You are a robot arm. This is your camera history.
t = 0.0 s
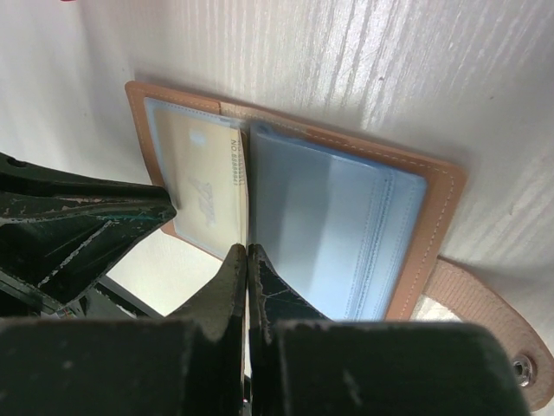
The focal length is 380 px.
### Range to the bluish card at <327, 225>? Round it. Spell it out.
six inches

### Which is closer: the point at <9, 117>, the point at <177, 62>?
the point at <177, 62>

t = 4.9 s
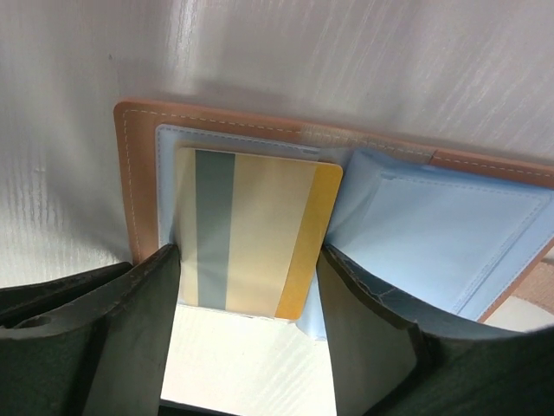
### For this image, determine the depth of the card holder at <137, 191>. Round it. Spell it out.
five inches

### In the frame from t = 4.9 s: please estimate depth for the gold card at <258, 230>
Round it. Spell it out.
five inches

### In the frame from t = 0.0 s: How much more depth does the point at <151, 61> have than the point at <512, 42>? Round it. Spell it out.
three inches

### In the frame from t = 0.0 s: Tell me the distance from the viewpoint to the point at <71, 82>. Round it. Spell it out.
nine inches

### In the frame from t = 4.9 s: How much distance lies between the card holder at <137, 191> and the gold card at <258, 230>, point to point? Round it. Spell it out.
two inches

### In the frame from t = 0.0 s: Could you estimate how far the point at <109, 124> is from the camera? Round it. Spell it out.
nine inches

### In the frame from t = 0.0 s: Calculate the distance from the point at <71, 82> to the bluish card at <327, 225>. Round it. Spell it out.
seven inches

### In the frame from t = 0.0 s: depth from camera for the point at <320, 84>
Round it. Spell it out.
five inches

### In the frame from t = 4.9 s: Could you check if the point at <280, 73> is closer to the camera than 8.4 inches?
yes

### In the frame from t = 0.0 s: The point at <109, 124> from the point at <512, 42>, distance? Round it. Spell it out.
eight inches

